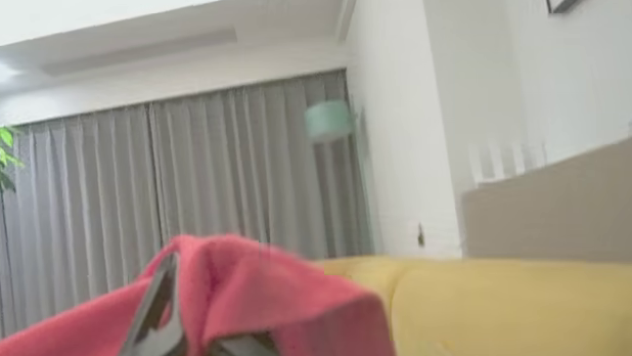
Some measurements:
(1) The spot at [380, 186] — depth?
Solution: About 317 centimetres
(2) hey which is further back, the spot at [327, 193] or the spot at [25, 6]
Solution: The spot at [327, 193]
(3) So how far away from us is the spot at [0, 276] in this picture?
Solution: About 367 centimetres
